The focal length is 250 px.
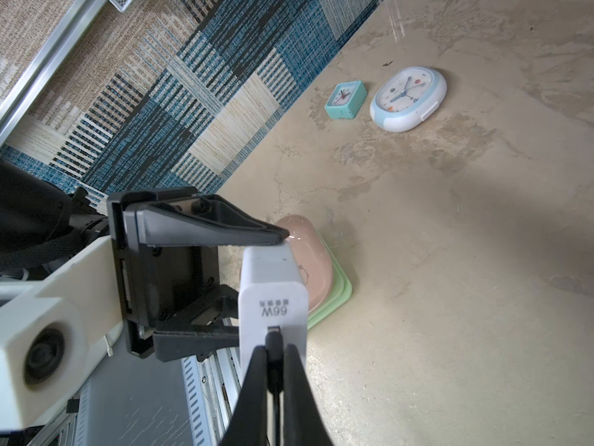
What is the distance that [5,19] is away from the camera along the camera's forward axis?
0.378 m

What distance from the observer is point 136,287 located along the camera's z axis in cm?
14.1

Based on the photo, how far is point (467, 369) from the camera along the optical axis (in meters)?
0.270

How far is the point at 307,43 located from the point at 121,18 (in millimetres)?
413

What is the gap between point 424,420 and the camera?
0.890 feet

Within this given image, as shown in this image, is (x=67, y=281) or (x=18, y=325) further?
(x=67, y=281)

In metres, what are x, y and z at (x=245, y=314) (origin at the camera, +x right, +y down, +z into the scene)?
(-0.021, 0.034, 0.098)

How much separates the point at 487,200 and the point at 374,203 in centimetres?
13.7

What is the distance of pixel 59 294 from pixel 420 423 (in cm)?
33.1

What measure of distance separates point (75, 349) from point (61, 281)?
1.10 inches

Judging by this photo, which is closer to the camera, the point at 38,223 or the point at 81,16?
the point at 38,223

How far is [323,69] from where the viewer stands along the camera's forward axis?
627 millimetres

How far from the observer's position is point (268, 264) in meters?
0.113

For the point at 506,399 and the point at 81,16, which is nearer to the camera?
the point at 506,399

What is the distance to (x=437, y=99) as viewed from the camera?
0.392 metres

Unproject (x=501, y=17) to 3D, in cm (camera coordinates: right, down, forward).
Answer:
(31.9, -30.1, 41.7)

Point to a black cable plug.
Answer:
(274, 339)

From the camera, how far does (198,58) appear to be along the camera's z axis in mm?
543
